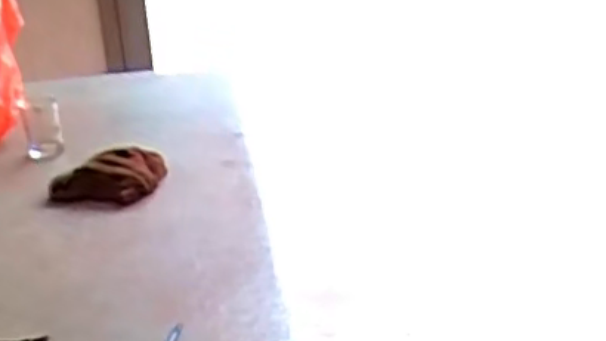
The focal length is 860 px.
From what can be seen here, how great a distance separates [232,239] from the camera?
3.025 ft

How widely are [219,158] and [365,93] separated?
19.9 cm

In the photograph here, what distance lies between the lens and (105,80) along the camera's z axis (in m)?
1.33

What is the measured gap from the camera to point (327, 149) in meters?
1.23

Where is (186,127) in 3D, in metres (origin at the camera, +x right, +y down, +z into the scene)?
(-0.162, -0.059, 1.208)

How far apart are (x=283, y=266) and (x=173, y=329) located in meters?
0.80

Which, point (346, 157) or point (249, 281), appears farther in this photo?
point (346, 157)

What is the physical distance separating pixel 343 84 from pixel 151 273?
0.32 meters

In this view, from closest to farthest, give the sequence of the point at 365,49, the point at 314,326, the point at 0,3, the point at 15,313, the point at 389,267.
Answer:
the point at 15,313 → the point at 365,49 → the point at 0,3 → the point at 389,267 → the point at 314,326

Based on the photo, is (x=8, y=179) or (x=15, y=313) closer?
(x=15, y=313)

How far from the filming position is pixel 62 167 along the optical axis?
1112mm

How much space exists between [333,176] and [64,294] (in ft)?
1.82

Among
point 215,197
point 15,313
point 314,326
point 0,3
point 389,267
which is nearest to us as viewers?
point 15,313

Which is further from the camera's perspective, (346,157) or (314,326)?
(314,326)

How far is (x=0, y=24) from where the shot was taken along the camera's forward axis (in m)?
1.20

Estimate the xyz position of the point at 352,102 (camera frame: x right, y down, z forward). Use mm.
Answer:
(60, -83, 1075)

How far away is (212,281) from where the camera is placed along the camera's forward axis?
865 millimetres

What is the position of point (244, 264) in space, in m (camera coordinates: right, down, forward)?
(-0.061, 0.098, 0.889)

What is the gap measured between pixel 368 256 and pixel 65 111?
60.2 cm

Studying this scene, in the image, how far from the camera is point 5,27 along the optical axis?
3.966ft

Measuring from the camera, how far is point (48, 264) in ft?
2.96

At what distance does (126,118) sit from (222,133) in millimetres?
134

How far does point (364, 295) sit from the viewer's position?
5.259ft
